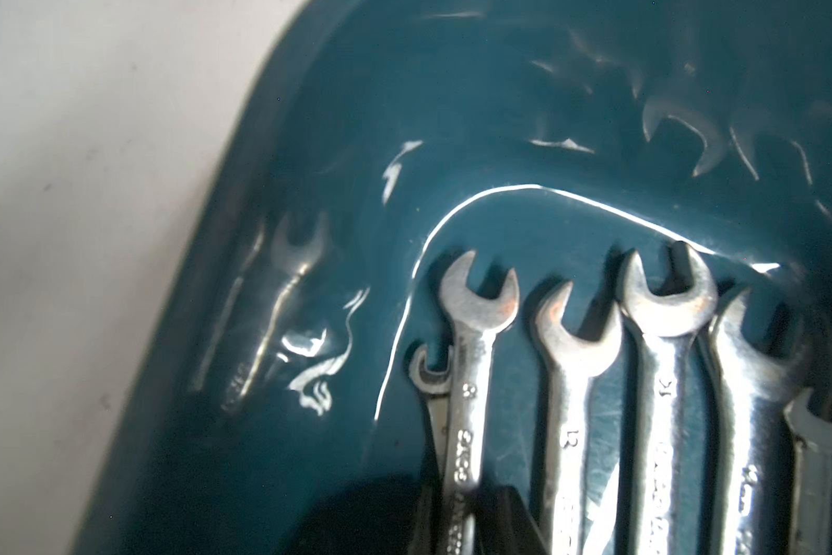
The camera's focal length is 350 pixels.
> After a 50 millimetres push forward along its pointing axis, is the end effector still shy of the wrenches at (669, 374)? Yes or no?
No
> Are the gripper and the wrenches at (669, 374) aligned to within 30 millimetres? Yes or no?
No
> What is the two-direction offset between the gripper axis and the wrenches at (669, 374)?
59 millimetres to the right, 24 millimetres up
